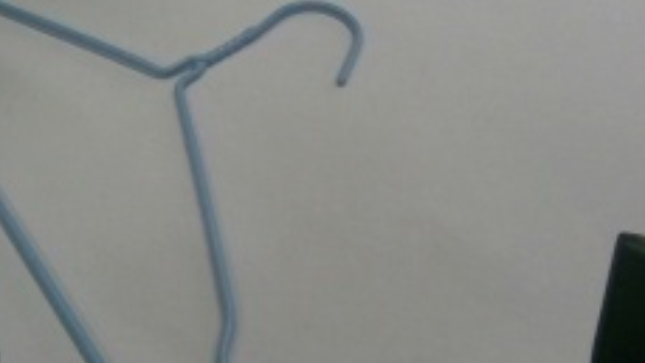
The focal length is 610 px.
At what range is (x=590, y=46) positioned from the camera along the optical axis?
0.332m

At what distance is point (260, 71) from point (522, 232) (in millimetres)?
142

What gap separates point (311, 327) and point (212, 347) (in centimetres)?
3.8

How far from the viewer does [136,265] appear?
0.238 m

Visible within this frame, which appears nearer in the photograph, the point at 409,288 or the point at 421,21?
the point at 409,288

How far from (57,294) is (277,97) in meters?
0.137

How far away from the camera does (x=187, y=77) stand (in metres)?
0.297

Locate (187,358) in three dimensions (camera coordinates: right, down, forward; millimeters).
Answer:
(-50, 66, 218)

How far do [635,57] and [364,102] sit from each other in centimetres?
13.8

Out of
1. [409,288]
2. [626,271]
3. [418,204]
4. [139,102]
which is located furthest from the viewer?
[139,102]

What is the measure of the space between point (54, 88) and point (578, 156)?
0.246m

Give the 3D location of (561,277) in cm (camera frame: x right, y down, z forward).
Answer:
(9.2, 3.8, 25.3)

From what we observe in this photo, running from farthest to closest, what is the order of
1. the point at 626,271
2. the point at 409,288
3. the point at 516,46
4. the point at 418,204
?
1. the point at 516,46
2. the point at 418,204
3. the point at 409,288
4. the point at 626,271

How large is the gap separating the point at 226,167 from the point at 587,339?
157 millimetres

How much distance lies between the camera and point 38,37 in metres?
0.310

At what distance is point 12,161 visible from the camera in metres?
0.263

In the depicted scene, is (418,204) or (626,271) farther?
(418,204)

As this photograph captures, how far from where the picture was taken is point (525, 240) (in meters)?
0.261

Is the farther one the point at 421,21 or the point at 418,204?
the point at 421,21

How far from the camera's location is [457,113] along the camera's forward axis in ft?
0.982

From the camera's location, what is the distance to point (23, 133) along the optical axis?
272 mm

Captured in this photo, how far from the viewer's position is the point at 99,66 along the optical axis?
0.987 ft

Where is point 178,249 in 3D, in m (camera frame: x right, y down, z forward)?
(-0.059, 0.028, 0.245)
